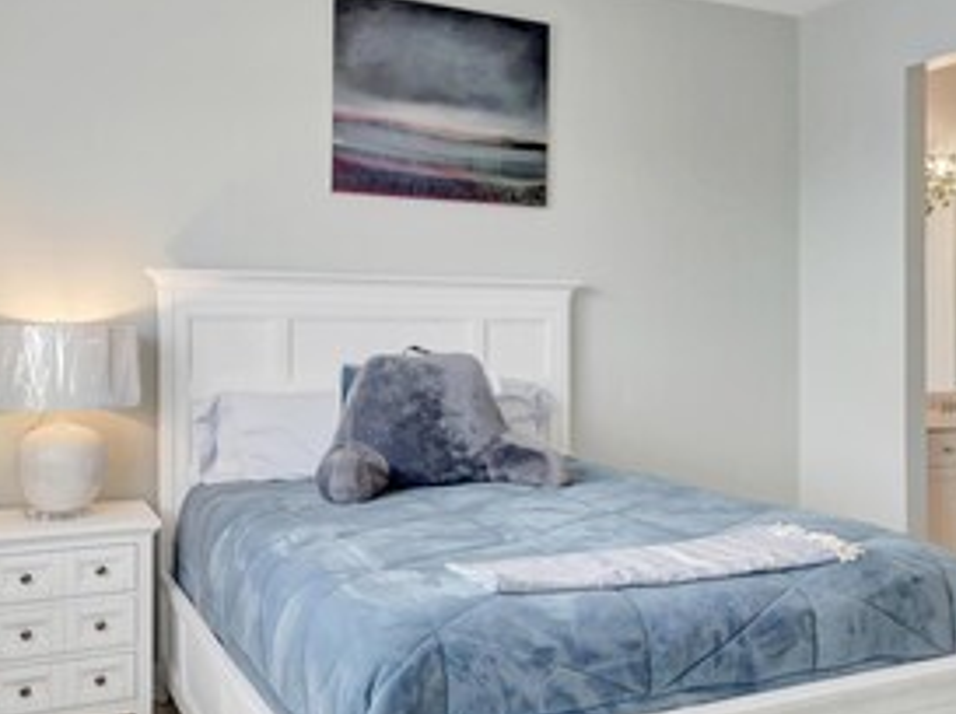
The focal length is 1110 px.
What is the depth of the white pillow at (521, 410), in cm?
401.6
